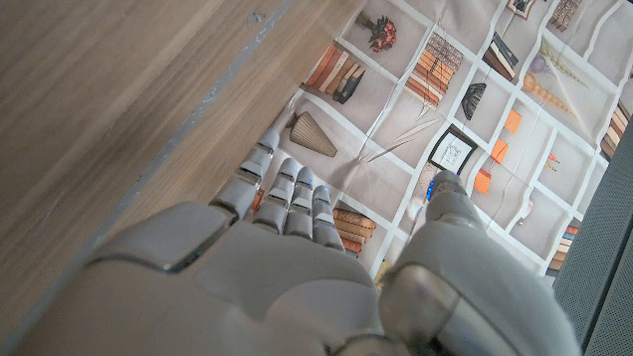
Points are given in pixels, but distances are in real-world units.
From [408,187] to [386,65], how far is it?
0.30m

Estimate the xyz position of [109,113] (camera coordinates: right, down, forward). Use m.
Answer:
(-0.144, -0.041, 0.158)

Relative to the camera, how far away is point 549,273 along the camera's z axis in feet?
1.95

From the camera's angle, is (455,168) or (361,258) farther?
(455,168)

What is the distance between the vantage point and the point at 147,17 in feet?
0.47

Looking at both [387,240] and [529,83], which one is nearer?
[387,240]

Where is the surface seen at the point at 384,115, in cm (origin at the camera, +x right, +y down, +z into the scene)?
(17.4, -14.6, 56.5)

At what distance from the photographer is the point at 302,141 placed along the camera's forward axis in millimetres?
526

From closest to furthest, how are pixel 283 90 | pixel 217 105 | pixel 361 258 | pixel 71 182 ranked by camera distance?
pixel 71 182 → pixel 217 105 → pixel 283 90 → pixel 361 258

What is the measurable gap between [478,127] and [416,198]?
0.27 meters

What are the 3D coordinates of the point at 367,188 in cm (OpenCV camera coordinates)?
(12.6, 2.4, 53.8)

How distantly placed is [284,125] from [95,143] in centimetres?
37.6

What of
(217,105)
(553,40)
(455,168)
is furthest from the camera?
(553,40)

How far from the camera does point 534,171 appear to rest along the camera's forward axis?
61.5 centimetres

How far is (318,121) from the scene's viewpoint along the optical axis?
1.767 feet

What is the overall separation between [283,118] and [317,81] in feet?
0.42

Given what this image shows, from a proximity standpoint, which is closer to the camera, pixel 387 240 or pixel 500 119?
pixel 387 240

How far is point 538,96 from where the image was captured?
0.63m

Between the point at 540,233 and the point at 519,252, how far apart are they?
0.283 feet

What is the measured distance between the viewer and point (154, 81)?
174 millimetres

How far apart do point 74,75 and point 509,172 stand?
82.1 centimetres

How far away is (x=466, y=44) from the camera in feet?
2.03

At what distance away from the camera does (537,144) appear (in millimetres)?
623
